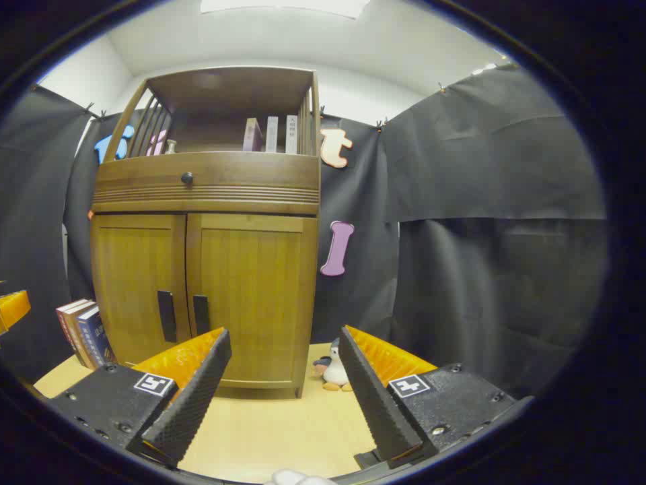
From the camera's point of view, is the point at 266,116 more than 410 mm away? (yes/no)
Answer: Yes
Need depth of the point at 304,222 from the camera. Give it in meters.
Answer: Roughly 0.450 m
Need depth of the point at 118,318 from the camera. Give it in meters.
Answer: Roughly 0.322 m
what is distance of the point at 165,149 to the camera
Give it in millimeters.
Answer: Roughly 625 mm
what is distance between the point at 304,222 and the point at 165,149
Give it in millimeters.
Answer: Roughly 722 mm
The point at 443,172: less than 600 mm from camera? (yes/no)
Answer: No
